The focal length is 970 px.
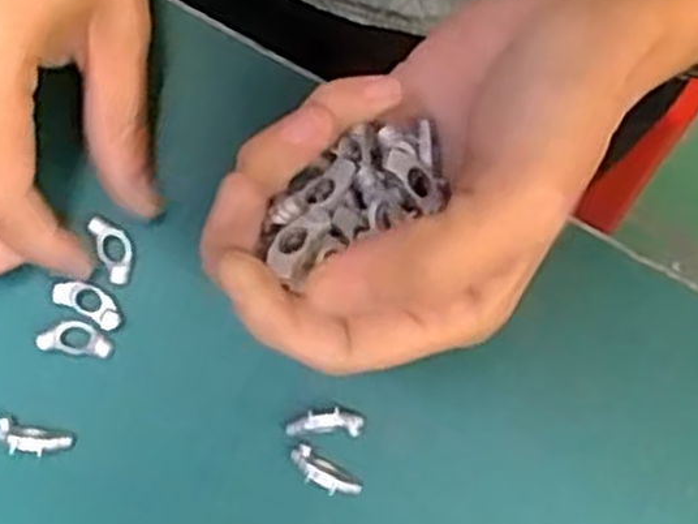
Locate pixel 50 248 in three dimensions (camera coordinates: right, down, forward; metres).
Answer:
(-0.081, -0.005, 0.269)

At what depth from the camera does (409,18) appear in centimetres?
40.5

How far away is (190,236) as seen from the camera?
0.292 metres

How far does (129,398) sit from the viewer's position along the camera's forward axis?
28.4 centimetres

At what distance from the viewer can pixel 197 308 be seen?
289 mm

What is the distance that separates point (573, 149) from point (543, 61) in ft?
0.088

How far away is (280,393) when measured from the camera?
286 millimetres

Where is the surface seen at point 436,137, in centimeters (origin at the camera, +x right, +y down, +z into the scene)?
(2.3, -3.3, 25.1)

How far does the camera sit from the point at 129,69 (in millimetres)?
269

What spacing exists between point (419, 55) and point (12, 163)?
109mm

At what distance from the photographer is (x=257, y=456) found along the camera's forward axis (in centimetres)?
28.4

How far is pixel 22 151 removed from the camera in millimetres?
248

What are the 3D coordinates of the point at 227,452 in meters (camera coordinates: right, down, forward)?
(-0.034, 0.053, 0.285)

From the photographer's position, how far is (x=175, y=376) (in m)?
0.286
